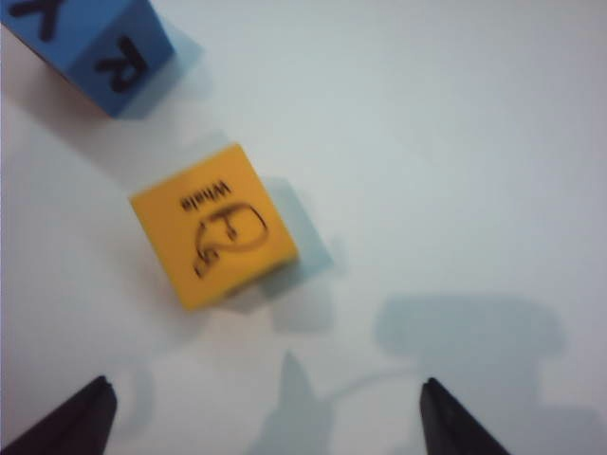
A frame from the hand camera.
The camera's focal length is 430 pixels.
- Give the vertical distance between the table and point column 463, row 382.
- Approx. 0.0 cm
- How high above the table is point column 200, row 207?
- Approx. 4.9 cm
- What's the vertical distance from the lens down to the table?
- Approx. 21.8 cm
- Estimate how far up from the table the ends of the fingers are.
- Approx. 11.7 cm
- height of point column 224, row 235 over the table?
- Approx. 4.9 cm
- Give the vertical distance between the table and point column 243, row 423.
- Approx. 0.0 cm
